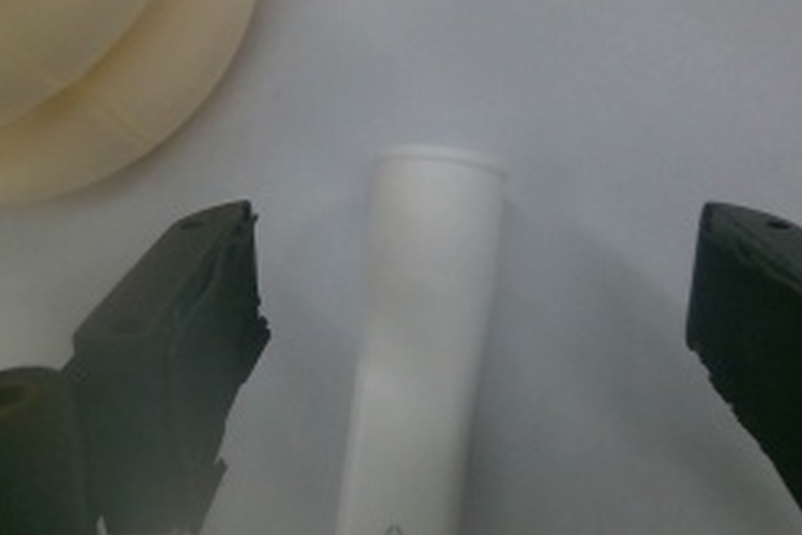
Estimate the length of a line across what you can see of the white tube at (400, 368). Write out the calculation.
True size ~ 2.0 cm
Endpoints: (359, 364), (478, 377)
Apparent size = sqrt((478 - 359)**2 + (377 - 364)**2) = 120 px
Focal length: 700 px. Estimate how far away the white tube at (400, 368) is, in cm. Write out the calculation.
Depth = focal length * true size / apparent size = 700 * 2.0 / 120 = 11.7 cm
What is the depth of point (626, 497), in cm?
12.5
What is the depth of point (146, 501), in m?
0.07
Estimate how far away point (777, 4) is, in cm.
13.9
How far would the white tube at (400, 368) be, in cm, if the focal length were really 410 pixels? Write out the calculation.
Depth = focal length * true size / apparent size = 410 * 2.0 / 120 = 6.8 cm
